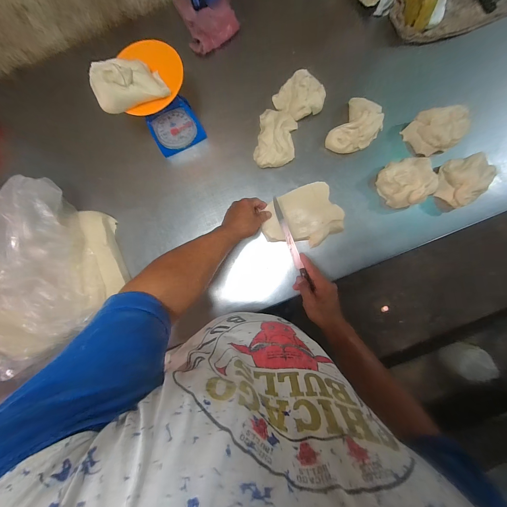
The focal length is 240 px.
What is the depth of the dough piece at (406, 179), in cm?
55.2
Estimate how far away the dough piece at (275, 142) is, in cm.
58.4
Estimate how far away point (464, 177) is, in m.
0.521
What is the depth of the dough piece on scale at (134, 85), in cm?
45.3
